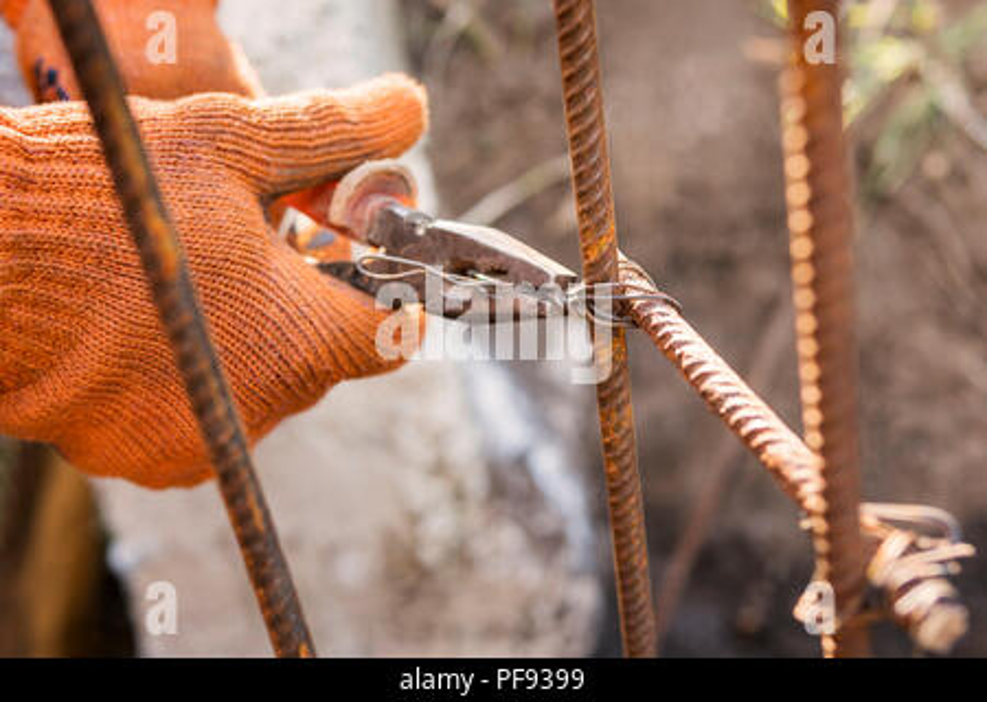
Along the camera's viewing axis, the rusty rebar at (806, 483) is 45.9 centimeters out.
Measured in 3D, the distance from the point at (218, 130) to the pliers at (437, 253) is 9.2 centimeters.
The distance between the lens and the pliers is 56.5 centimeters.
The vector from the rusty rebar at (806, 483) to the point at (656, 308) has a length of 8.7 centimeters.
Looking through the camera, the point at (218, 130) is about 54.8 centimeters away.
